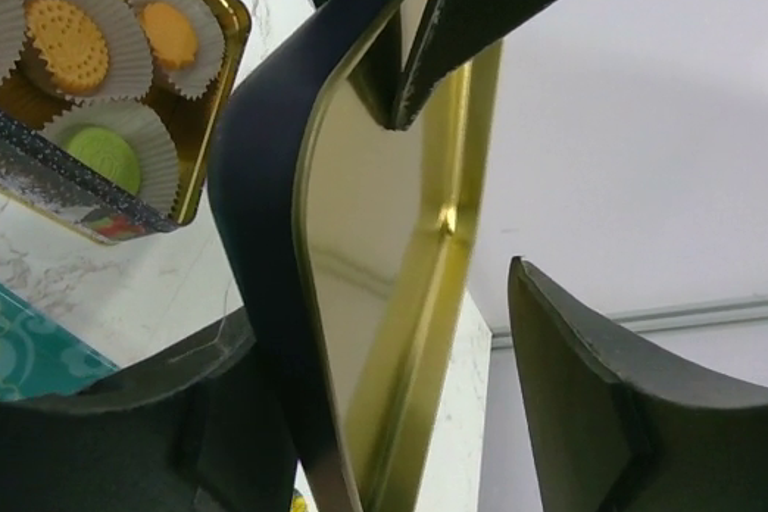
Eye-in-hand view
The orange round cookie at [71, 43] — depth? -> The orange round cookie at [71, 43] lies at roughly 29.4 cm from the camera.
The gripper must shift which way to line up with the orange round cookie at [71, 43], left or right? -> The side of the gripper that the orange round cookie at [71, 43] is on is the left.
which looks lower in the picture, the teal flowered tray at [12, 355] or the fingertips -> In the picture, the teal flowered tray at [12, 355] appears lower than the fingertips.
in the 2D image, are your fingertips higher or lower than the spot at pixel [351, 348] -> In the 2D image, the fingertips appear higher than the spot at pixel [351, 348].
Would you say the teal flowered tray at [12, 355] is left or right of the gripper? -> For alignment with the teal flowered tray, the direction of travel is left.
